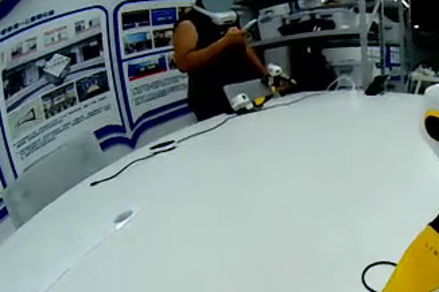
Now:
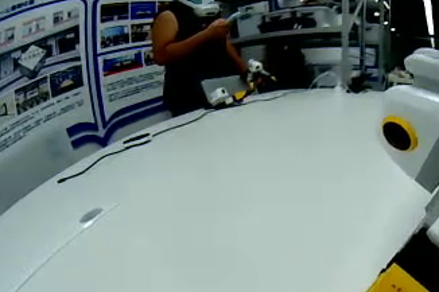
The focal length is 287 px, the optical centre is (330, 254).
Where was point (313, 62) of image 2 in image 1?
[333, 63]
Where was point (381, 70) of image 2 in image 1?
[404, 69]
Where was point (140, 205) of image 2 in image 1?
[166, 208]
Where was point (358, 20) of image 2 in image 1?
[377, 20]
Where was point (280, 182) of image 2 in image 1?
[281, 189]
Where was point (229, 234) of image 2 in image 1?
[234, 234]
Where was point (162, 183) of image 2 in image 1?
[184, 189]
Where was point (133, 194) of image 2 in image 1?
[160, 199]
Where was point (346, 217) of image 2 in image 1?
[327, 220]
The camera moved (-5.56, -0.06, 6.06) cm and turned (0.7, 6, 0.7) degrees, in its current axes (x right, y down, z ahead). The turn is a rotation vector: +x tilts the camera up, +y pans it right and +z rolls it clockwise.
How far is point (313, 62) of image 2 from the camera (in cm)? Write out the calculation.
In image 1: (333, 63)
Lens distortion: too large to triangulate
Depth ≈ 224.4 cm
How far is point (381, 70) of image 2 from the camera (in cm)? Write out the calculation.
In image 1: (404, 69)
Lens distortion: too large to triangulate
Depth ≈ 278.2 cm
